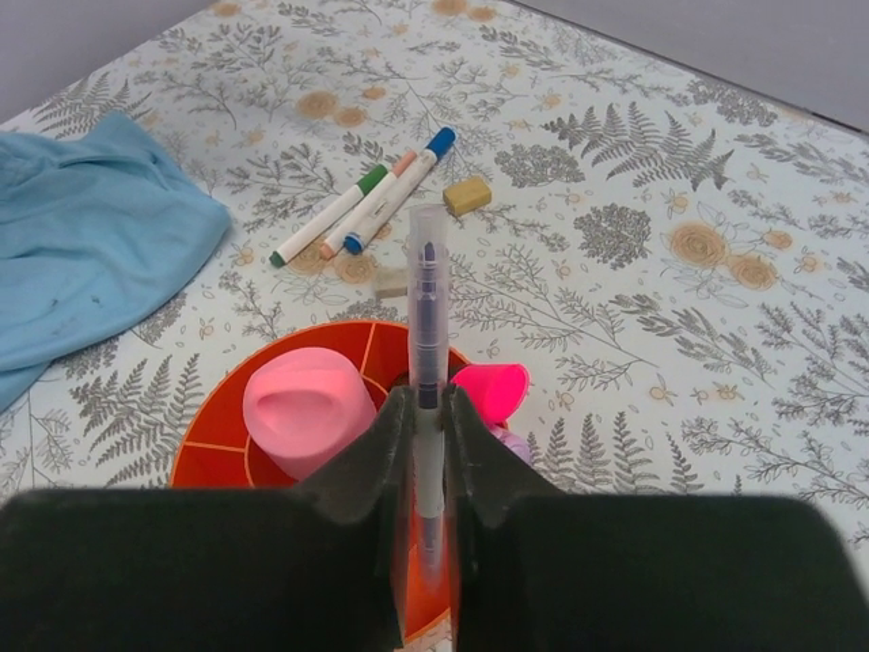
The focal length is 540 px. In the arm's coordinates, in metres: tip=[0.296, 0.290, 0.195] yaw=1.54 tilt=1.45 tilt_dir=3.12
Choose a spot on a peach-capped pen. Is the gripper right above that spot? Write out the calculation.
Peach-capped pen: at (330, 247)
Where the gripper would land: (430, 400)
Gap right in the image ≈ -0.090 m
Gap up in the image ≈ 0.205 m
Image right, in the arm's axes = (cos(yaw), sin(yaw)) = (cos(1.54), sin(1.54)) = (0.031, 1.000)
Image up, in the arm's axes = (-sin(yaw), cos(yaw)) = (-1.000, 0.031)
Move = gap right × image right + gap up × image up = -0.090 × (0.031, 1.000) + 0.205 × (-1.000, 0.031) = (-0.208, -0.084) m
Target = tip + move = (0.296, 0.290) + (-0.208, -0.084) = (0.088, 0.206) m
Length of the move = √((-0.208)² + (-0.084)²) = 0.224 m
Lined up (within 0.02 m)? 0.224 ≥ 0.02, so no
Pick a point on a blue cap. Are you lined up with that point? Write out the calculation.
Blue cap: at (441, 141)
Where the gripper would land: (430, 400)
Gap right in the image ≈ -0.006 m (measured parallel to the ground, though from here the point appears right of the landing spot)
Gap up in the image ≈ 0.310 m
Image right, in the arm's axes = (cos(yaw), sin(yaw)) = (cos(1.54), sin(1.54)) = (0.031, 1.000)
Image up, in the arm's axes = (-sin(yaw), cos(yaw)) = (-1.000, 0.031)
Move = gap right × image right + gap up × image up = -0.006 × (0.031, 1.000) + 0.310 × (-1.000, 0.031) = (-0.310, 0.004) m
Target = tip + move = (0.296, 0.290) + (-0.310, 0.004) = (-0.014, 0.294) m
Length of the move = √((-0.310)² + 0.004²) = 0.310 m
Lined up (within 0.02 m)? 0.310 ≥ 0.02, so no
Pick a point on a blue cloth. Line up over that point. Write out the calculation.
Blue cloth: at (106, 230)
Where the gripper would land: (430, 400)
Gap right in the image ≈ -0.267 m
Gap up in the image ≈ 0.225 m
Image right, in the arm's axes = (cos(yaw), sin(yaw)) = (cos(1.54), sin(1.54)) = (0.031, 1.000)
Image up, in the arm's axes = (-sin(yaw), cos(yaw)) = (-1.000, 0.031)
Move = gap right × image right + gap up × image up = -0.267 × (0.031, 1.000) + 0.225 × (-1.000, 0.031) = (-0.233, -0.260) m
Target = tip + move = (0.296, 0.290) + (-0.233, -0.260) = (0.063, 0.030) m
Length of the move = √((-0.233)² + (-0.260)²) = 0.349 m
Lined up before moving (within 0.02 m)? 0.349 ≥ 0.02, so no
